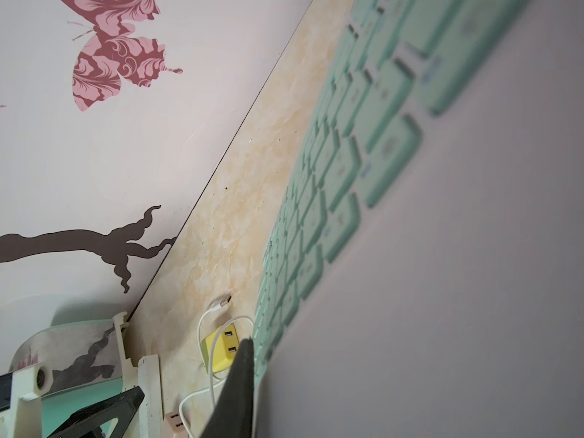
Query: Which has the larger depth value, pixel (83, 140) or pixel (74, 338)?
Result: Pixel (74, 338).
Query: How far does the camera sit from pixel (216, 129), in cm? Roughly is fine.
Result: ~41 centimetres.
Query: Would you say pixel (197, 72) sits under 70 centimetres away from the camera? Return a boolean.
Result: True
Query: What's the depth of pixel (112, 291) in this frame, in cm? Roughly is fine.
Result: ~54 centimetres.
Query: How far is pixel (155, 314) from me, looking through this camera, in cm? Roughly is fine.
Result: ~49 centimetres.
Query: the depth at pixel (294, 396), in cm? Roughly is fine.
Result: ~7 centimetres.
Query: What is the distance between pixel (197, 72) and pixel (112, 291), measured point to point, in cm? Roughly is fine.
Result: ~50 centimetres.
